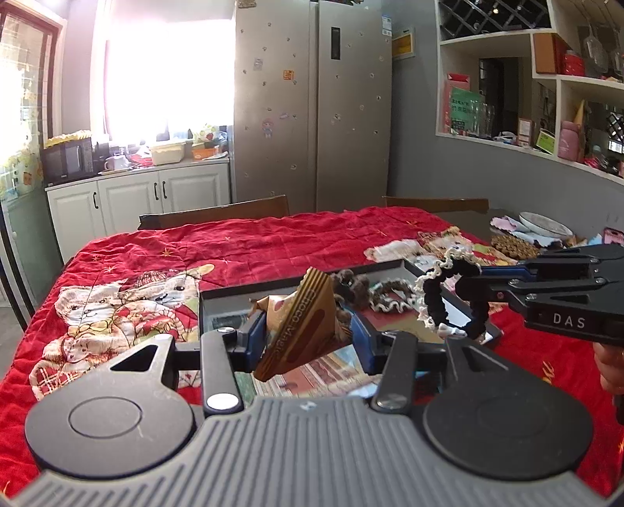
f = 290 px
please estimate depth for point (158,256)
1) 29.6 cm 2) 90.7 cm 3) 51.8 cm
3)
which one is more distant point (161,374) or the tray at (207,308)
1) the tray at (207,308) 2) point (161,374)
1)
Need the farther of point (236,327) and point (318,480) from the camera.
1) point (236,327) 2) point (318,480)
1)
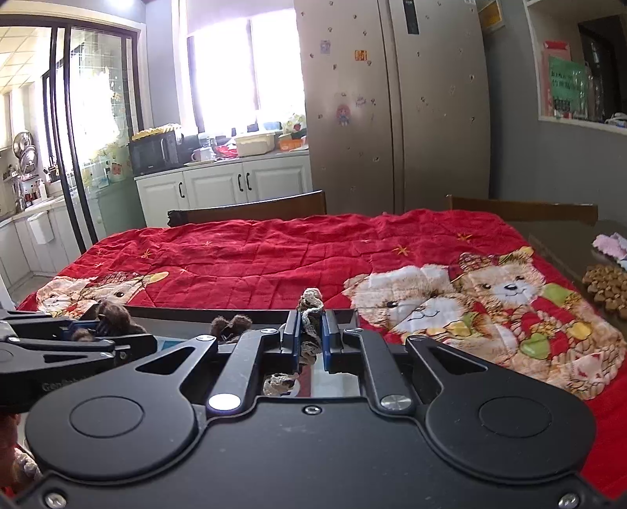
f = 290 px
please estimate depth for point (113,284)
1) 12.2 cm 2) 41.3 cm 3) 6.6 cm 4) 22.4 cm
2)
which one is more distant point (117,269) or point (425,170)
1) point (425,170) 2) point (117,269)
1)
Need the farther of point (365,58) and point (493,185) from the camera.
1) point (365,58) 2) point (493,185)
2)
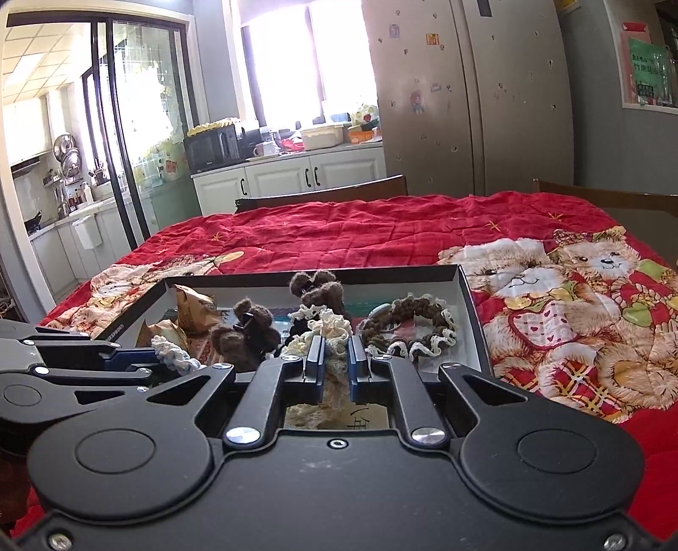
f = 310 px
please estimate depth for the cream crocheted scrunchie at (329,330)
1) 29.8 cm 2) 14.1 cm
2)
which one is more distant the shallow black box at (472,313) or the brown-and-cream scrunchie at (410,324)
1) the brown-and-cream scrunchie 2) the shallow black box
1)
Need the farther of point (93,189) and point (230,204) from the camera.
1) point (93,189) 2) point (230,204)
1)
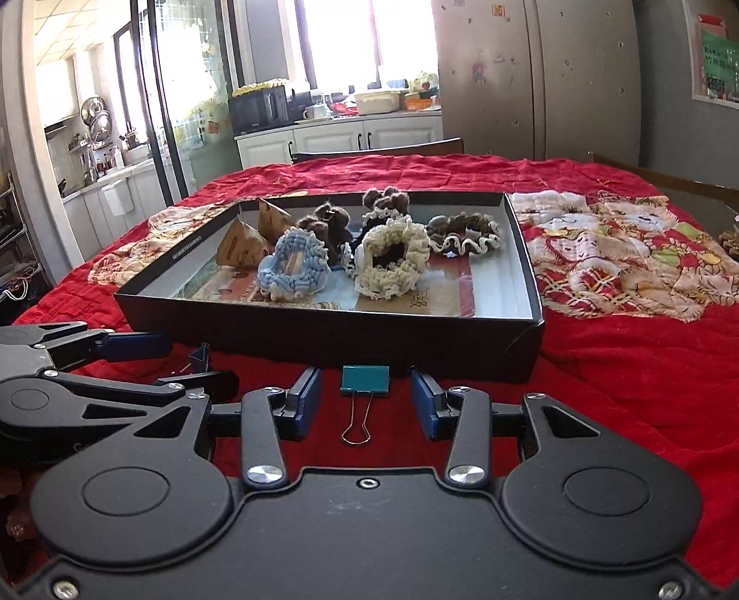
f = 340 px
please estimate depth for the pale blue crocheted scrunchie at (293,268)
1) 26.7 cm 2) 59.2 cm 3) 39.8 cm
1)
which one is more distant the cream crocheted scrunchie at (393,268) or the bright red quilted cloth at (601,369)
1) the bright red quilted cloth 2) the cream crocheted scrunchie
2)
Need the farther of point (200,174) and point (334,352) from the camera.
1) point (200,174) 2) point (334,352)
1)
